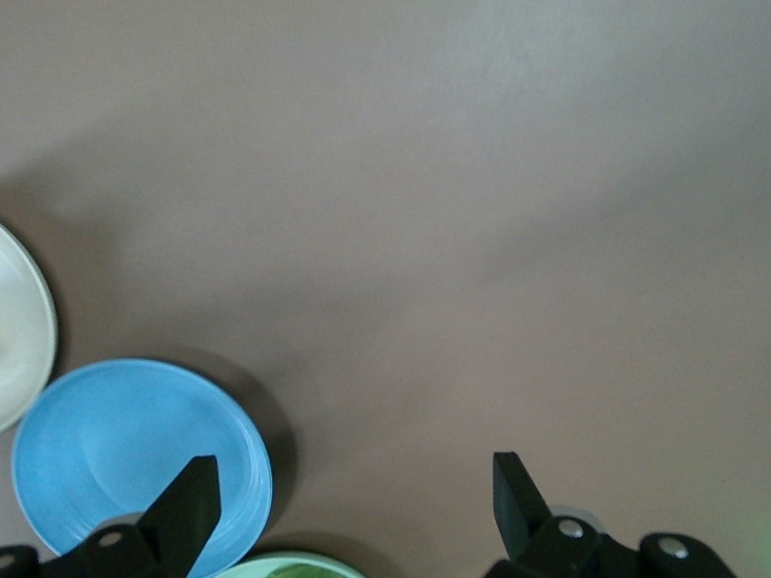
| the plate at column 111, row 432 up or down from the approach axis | down |
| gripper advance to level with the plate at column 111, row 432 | 0.197 metres |
